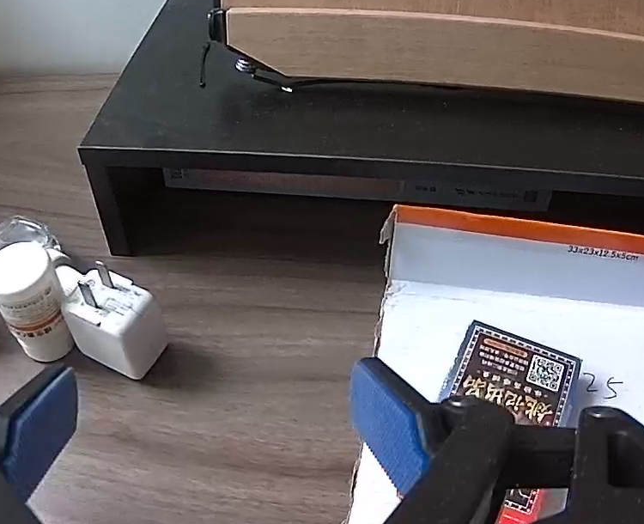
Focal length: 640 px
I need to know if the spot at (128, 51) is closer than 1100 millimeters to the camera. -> Yep.
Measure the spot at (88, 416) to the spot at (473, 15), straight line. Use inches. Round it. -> Just about 11 inches.
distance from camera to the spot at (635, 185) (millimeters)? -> It's roughly 285 millimeters from the lens.
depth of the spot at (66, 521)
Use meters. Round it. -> 0.24 meters from the camera.
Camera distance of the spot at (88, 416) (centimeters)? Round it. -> Roughly 28 centimeters from the viewpoint.
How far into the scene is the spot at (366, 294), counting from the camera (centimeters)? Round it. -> Close to 33 centimeters.
